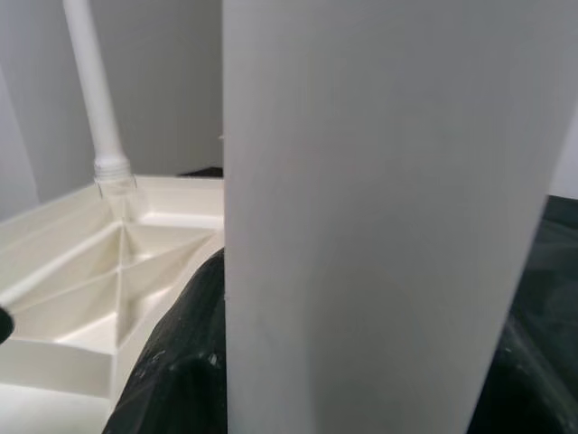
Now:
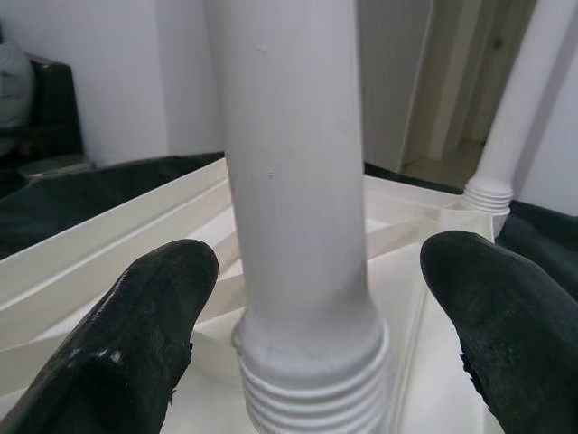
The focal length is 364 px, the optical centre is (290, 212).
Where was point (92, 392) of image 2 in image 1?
on the gripper
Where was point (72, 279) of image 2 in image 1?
out of view
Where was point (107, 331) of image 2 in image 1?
on the gripper
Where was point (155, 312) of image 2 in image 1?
on the gripper
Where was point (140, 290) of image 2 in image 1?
on the gripper
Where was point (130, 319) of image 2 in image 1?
on the gripper
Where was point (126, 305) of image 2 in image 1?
on the gripper
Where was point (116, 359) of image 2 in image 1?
on the gripper
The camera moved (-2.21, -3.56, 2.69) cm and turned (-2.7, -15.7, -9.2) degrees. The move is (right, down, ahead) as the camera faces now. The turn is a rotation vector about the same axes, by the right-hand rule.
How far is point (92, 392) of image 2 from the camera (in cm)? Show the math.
Match in image 1: it moves with the camera, so can't triangulate
Depth by eye ≈ 5.5 cm
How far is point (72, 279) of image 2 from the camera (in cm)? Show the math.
Match in image 1: out of view, so can't triangulate
Depth by eye ≈ 26.8 cm
